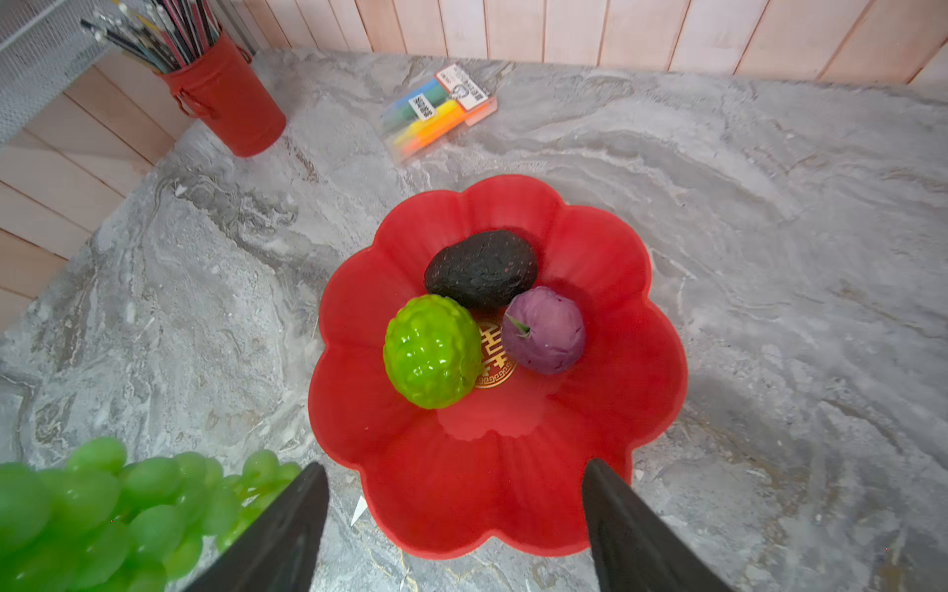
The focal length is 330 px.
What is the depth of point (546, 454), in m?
0.22
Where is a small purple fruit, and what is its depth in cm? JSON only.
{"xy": [544, 330], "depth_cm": 21.9}
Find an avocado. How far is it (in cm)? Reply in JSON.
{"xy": [482, 269], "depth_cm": 25.2}
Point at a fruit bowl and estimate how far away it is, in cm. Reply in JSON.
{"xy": [461, 523], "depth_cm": 19.4}
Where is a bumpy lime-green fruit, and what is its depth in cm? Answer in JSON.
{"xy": [430, 351], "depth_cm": 21.5}
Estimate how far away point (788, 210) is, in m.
0.27
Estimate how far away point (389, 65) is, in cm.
49.2
